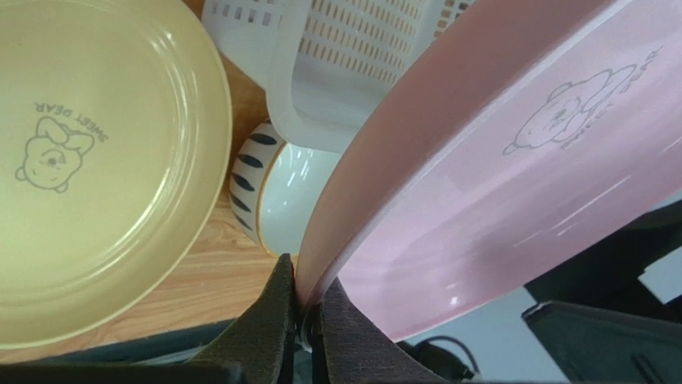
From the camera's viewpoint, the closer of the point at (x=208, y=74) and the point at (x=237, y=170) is the point at (x=208, y=74).
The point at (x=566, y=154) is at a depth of 0.19 meters.
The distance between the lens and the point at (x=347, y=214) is 0.10 meters.
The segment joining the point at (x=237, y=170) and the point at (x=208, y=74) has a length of 0.07 meters.
